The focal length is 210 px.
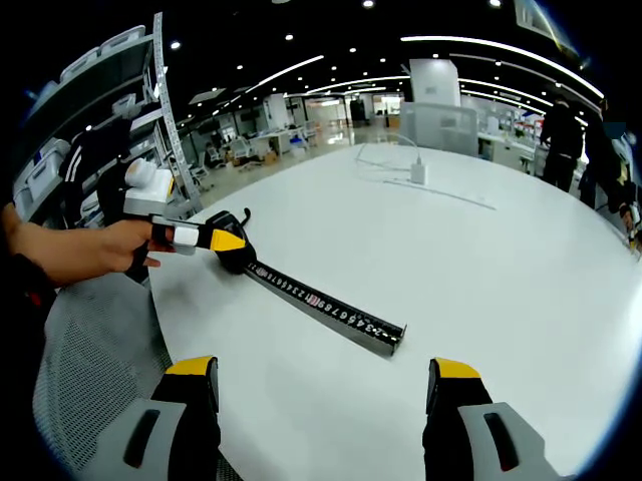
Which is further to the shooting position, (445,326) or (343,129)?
(343,129)

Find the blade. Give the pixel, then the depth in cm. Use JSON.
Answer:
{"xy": [326, 306], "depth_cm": 22.2}

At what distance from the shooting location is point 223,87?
3.455 meters

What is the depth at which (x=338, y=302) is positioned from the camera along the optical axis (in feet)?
0.731

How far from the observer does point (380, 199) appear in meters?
0.430

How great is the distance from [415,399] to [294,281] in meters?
0.190

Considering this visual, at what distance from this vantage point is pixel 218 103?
159.50 inches

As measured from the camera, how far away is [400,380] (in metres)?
0.153

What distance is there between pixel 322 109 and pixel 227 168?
2.894 metres

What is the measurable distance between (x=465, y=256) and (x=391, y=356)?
0.189m

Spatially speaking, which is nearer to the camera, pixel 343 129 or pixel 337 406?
pixel 337 406

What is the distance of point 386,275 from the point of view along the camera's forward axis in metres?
0.258

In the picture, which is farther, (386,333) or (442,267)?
(442,267)

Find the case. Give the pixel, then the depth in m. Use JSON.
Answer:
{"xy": [235, 263], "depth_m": 0.298}

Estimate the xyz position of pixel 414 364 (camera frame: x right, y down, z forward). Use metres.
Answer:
(0.082, 0.101, 0.163)

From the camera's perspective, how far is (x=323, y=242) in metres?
0.334

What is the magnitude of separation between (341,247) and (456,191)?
1.131 feet

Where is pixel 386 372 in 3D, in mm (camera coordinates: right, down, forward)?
(56, 106, 163)

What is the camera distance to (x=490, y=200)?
0.379 m
